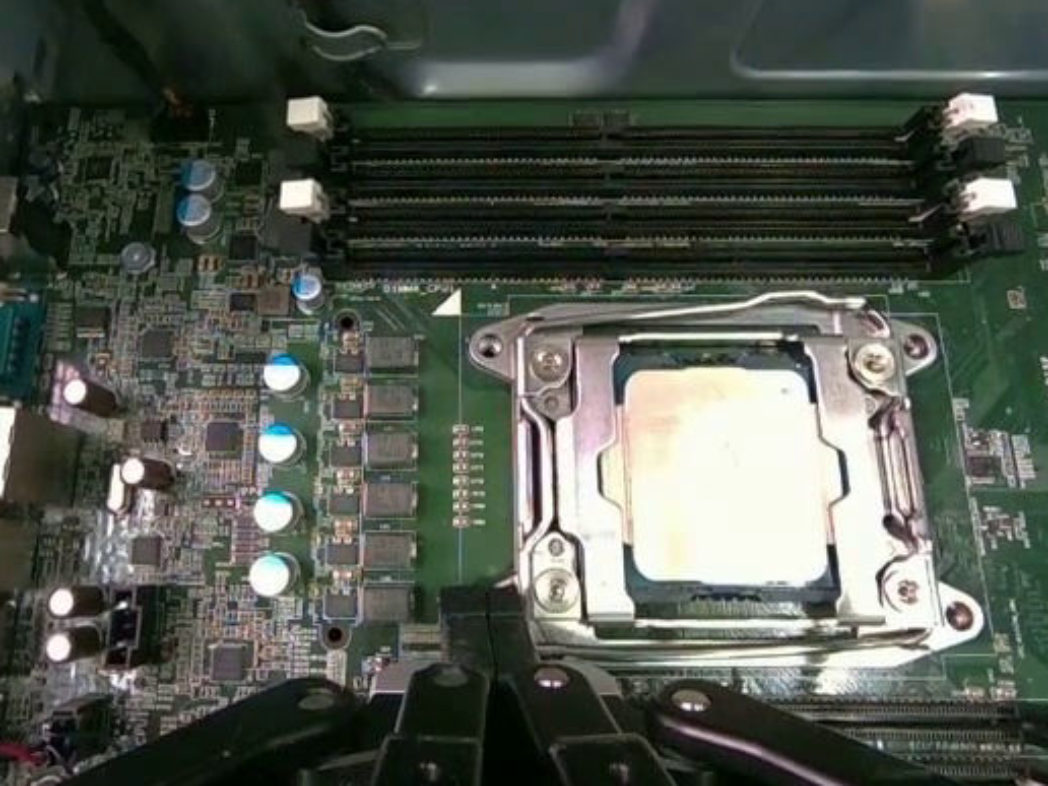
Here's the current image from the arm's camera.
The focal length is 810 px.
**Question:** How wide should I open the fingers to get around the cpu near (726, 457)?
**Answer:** 1.9 inches or so.

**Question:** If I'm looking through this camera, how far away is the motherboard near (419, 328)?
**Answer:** I'd say 7.2 inches.

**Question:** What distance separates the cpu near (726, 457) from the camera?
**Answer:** I'd say 6.5 inches.

